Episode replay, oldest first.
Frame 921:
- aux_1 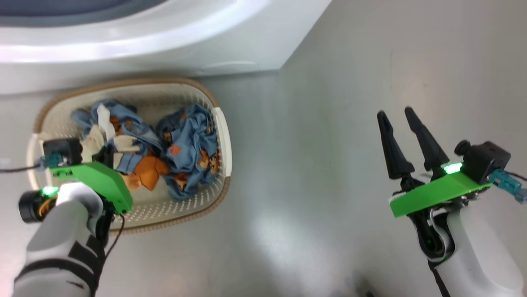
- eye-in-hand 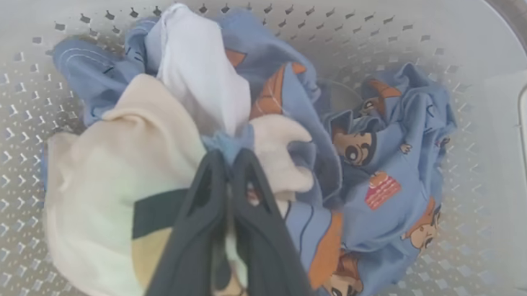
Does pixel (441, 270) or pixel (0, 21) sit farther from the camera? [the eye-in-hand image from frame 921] pixel (441, 270)
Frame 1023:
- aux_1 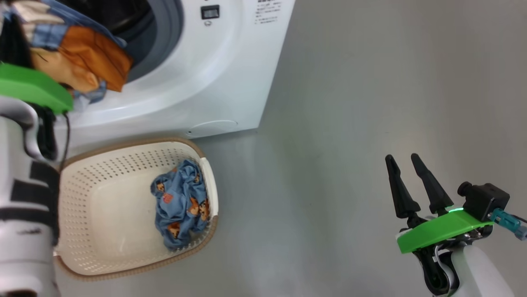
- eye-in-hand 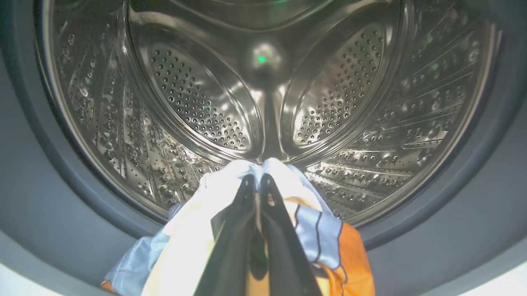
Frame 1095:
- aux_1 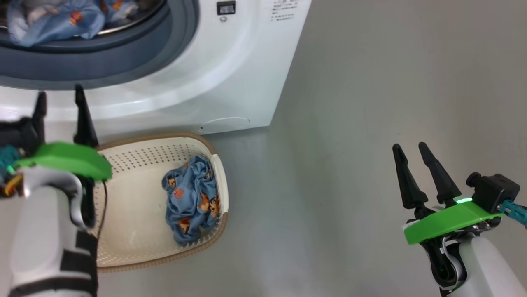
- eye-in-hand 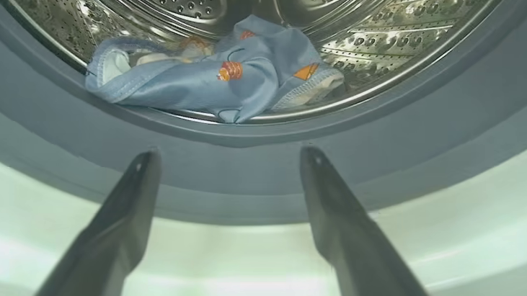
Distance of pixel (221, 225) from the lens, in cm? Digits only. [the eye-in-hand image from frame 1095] 20.3
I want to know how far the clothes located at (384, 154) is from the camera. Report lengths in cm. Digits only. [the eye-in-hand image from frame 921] 18.9
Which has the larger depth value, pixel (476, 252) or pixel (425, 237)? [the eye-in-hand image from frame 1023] pixel (425, 237)
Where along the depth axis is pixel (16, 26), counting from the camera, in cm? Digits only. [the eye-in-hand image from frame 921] 13.8
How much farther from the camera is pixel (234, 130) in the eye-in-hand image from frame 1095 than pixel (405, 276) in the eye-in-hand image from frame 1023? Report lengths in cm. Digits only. 8.7
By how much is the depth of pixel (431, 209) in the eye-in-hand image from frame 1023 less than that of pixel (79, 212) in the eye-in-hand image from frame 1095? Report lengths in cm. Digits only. 2.9
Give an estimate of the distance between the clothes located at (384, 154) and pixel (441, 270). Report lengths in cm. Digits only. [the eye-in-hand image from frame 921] 10.1
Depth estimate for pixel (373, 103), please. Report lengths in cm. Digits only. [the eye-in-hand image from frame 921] 21.6
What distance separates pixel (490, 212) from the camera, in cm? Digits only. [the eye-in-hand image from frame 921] 21.3
